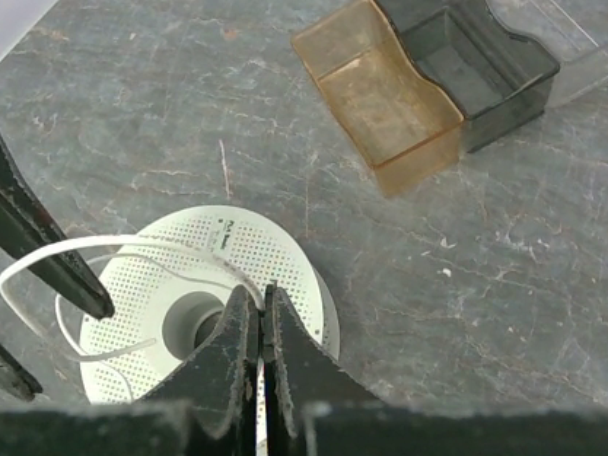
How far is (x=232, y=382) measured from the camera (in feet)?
0.287

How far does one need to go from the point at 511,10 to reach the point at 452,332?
0.310 metres

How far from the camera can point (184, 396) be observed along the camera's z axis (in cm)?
8.0

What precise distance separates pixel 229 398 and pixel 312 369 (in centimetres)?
1.7

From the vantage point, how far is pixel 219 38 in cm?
62.3

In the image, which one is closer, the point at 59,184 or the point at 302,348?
the point at 302,348

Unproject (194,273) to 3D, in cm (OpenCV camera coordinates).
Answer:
(-8.6, 3.6, 44.6)

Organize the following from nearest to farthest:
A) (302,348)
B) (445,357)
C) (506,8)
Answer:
1. (302,348)
2. (445,357)
3. (506,8)

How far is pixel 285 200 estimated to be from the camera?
527mm

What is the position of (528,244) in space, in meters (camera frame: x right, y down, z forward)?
(0.176, 0.013, 0.460)

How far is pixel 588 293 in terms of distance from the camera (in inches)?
17.13

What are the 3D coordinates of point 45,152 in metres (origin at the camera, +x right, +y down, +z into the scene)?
(-0.291, -0.086, 0.625)

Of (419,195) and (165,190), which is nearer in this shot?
(419,195)

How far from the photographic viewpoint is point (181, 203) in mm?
554

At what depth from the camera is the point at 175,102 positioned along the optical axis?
60.3 centimetres

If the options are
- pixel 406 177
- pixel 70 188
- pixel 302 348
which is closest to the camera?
pixel 302 348

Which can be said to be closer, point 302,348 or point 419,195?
point 302,348

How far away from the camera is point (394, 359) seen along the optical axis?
0.450 metres

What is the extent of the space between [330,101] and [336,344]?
0.216 metres

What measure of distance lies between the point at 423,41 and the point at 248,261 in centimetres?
28.0

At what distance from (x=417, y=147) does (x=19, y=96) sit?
0.497 metres

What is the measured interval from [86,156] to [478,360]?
1.454ft

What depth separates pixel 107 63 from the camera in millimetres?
653
